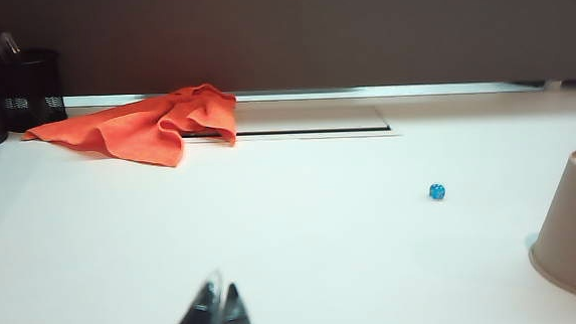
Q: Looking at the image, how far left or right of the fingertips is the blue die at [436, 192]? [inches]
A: right by 7.2
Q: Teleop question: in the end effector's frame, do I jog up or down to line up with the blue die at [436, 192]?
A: down
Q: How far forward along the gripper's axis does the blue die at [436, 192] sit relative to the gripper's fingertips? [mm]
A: 307
